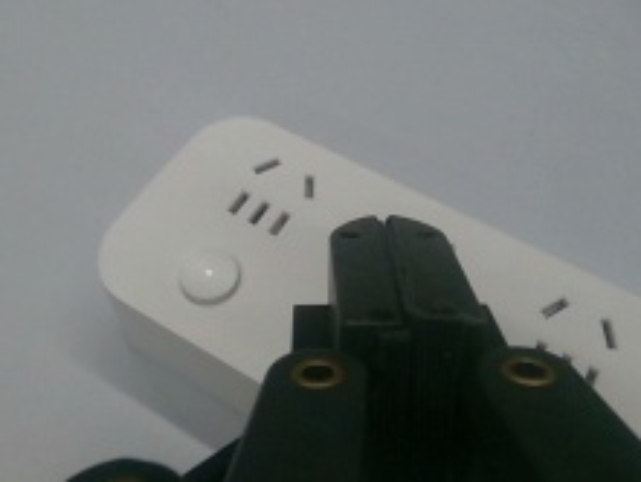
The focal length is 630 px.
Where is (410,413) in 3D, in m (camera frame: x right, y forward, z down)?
(0.011, 0.078, 0.021)

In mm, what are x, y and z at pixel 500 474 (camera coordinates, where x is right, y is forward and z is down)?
(19, 66, 24)

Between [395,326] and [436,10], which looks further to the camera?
[436,10]

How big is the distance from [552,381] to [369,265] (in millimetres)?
31

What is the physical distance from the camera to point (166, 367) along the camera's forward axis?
6.90 inches

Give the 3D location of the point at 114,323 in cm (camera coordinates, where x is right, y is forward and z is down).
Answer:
(-6.0, 18.3, 2.4)

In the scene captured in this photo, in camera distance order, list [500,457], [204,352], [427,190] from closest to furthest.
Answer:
[500,457] < [204,352] < [427,190]

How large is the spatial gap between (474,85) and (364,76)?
4.2 centimetres

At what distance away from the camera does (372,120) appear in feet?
0.75

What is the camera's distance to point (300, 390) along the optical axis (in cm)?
6.8

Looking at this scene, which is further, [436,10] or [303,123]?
[436,10]

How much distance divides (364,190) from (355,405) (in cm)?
11.2

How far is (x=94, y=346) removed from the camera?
0.18 meters

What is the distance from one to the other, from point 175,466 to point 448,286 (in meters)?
0.11

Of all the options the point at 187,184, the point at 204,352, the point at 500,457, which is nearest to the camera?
the point at 500,457

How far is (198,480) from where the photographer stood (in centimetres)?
6.6

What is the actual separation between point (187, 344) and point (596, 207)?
144 mm

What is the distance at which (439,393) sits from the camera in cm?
7.8

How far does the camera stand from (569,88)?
0.24 meters

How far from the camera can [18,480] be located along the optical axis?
16.0 cm

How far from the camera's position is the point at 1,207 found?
0.663 feet

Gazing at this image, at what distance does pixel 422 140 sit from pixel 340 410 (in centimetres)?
17.1

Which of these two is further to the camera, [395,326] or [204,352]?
[204,352]
